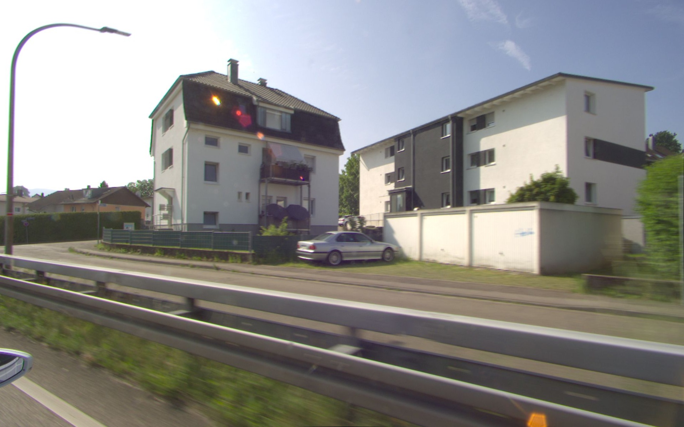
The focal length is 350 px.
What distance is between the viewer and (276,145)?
2501 centimetres

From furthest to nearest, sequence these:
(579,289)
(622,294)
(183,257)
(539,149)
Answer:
(539,149) → (183,257) → (579,289) → (622,294)

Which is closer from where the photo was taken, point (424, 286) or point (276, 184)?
point (424, 286)

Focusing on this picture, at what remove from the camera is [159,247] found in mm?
19068

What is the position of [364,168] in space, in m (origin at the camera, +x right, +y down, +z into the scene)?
(2.63, -5.80, 40.86)

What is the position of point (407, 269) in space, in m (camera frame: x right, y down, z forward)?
(2.57, 1.89, 13.84)

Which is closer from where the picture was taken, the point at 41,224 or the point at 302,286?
the point at 302,286

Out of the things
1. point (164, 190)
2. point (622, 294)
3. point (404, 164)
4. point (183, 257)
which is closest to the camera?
point (622, 294)

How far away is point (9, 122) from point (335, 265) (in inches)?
420

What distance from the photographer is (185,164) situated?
22.3m

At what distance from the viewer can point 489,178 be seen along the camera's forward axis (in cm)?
2589

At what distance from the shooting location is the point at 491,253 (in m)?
13.6

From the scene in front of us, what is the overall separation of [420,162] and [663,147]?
170ft

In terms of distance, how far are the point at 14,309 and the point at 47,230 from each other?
135 feet

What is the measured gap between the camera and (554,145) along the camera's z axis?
71.6 feet

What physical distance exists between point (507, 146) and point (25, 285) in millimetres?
26117

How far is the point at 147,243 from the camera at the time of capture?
20712mm

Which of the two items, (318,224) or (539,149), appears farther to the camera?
(318,224)

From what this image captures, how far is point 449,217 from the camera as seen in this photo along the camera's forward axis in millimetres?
15525

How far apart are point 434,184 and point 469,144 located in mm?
4156

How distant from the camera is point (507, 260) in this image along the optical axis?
13001 mm

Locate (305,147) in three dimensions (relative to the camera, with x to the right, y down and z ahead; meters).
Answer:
(-2.83, -5.32, 26.65)

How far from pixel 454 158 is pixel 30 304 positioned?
1052 inches
